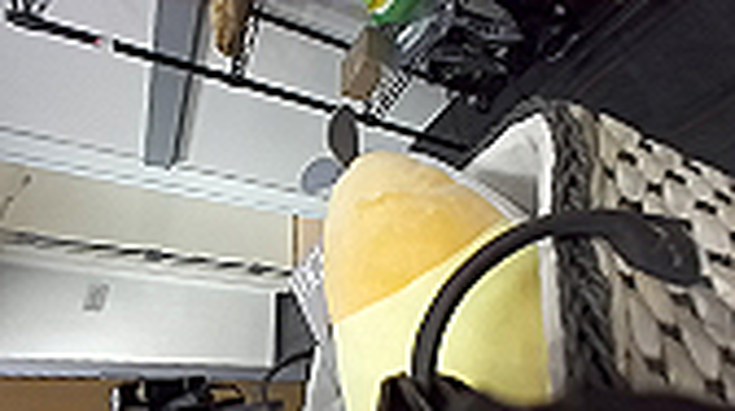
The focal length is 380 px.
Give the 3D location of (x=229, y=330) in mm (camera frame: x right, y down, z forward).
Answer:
(-946, 902, 2835)

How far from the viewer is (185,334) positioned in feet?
8.920

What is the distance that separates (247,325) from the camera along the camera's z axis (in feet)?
9.487

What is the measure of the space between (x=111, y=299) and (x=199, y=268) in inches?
23.24

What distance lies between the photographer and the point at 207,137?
58.65 inches

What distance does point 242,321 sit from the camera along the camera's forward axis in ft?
9.493

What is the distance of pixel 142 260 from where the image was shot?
267.8 centimetres

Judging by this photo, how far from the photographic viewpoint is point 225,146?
60.40 inches

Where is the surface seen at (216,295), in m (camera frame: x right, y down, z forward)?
(-1.069, 0.657, 2.907)

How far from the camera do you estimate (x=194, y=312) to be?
2798 millimetres

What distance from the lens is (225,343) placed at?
2.787 metres

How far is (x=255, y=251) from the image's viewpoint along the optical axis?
2.910 meters

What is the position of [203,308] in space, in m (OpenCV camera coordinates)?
(-1.140, 0.738, 2.833)
